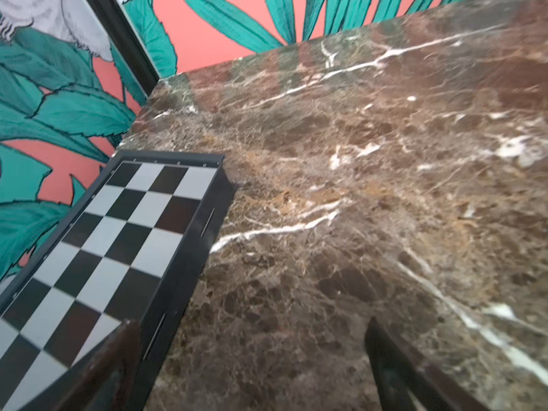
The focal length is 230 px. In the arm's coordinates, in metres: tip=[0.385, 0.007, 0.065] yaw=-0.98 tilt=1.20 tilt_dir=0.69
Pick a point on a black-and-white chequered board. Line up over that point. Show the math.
Black-and-white chequered board: pixel (93, 283)
Going straight down, the gripper lands at: (273, 353)
Gap right in the image ≈ -0.109 m
Gap up in the image ≈ 0.036 m
Image right, in the arm's axes = (cos(yaw), sin(yaw)) = (cos(-0.98), sin(-0.98)) = (0.557, -0.830)
Image up, in the arm's axes = (-sin(yaw), cos(yaw)) = (0.830, 0.557)
Move = gap right × image right + gap up × image up = -0.109 × (0.557, -0.830) + 0.036 × (0.830, 0.557) = (-0.031, 0.111) m
Target = tip + move = (0.385, 0.007) + (-0.031, 0.111) = (0.354, 0.118) m
Distance to move = √((-0.031)² + 0.111²) = 0.115 m
Lined up before moving (within 0.02 m)? 0.115 ≥ 0.02, so no
